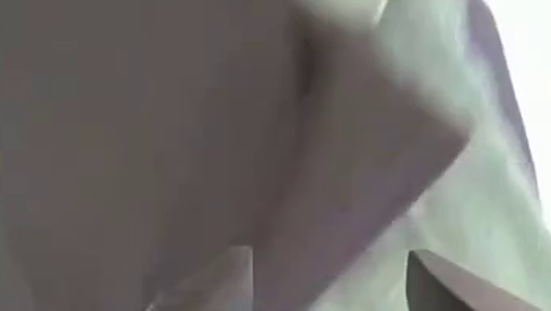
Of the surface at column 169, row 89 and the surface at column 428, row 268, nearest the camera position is the surface at column 428, row 268.
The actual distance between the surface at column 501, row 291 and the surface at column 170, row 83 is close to 17.6 cm.
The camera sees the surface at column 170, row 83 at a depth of 22.7 cm.
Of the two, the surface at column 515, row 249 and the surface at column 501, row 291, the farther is the surface at column 515, row 249.
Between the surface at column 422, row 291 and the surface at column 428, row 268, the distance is 0.5 cm.
